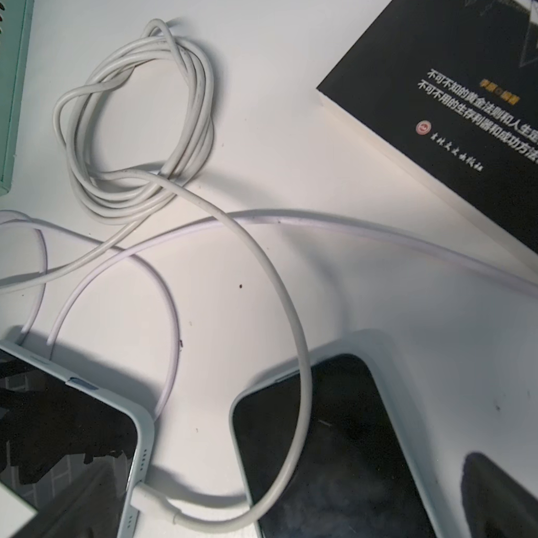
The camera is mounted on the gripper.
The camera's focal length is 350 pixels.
Q1. Determine if the end effector, advanced 19 cm along its pointing direction, would still be short of the phone at (45, 423).
A1. No

Q2. Check whether the phone at (45, 423) lies right of the TCP.
A2. No

